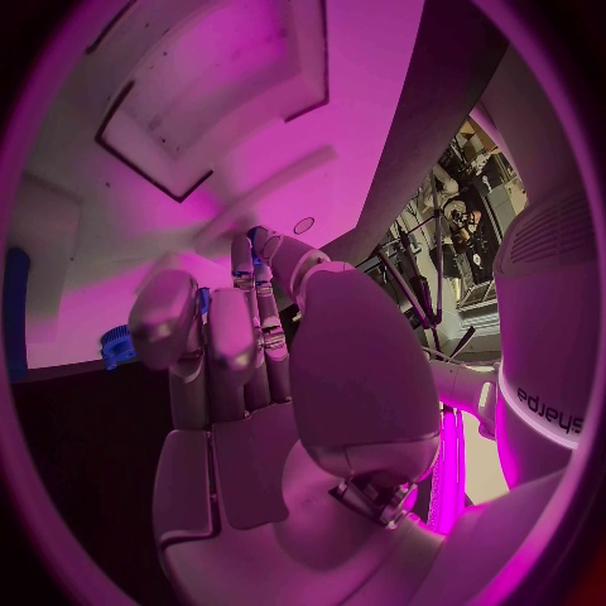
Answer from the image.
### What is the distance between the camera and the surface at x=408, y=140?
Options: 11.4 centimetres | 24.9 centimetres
11.4 centimetres

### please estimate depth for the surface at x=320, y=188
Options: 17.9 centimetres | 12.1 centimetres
12.1 centimetres

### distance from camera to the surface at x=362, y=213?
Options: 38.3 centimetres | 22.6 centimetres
22.6 centimetres

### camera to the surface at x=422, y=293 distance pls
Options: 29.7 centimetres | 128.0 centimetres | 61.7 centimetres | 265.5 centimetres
61.7 centimetres

